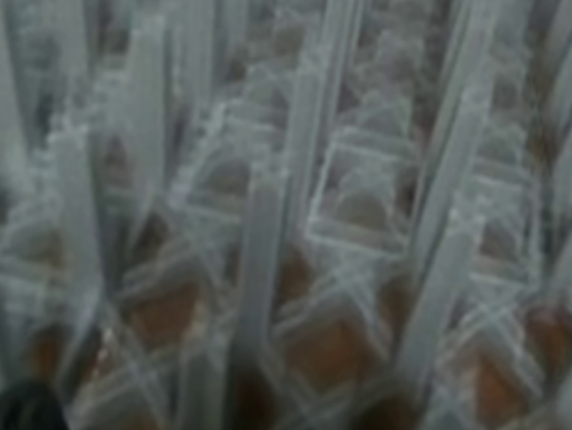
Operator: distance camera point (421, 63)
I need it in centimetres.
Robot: 37.7 centimetres or so.
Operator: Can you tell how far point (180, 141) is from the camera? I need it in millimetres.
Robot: Its depth is about 317 millimetres.
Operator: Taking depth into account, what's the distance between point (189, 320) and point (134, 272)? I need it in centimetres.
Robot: Roughly 2.7 centimetres in a straight line.
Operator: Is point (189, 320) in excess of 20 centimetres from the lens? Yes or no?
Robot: yes
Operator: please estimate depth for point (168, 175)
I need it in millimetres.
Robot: It's about 293 millimetres away.
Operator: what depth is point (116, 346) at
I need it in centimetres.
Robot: Approximately 25.7 centimetres.
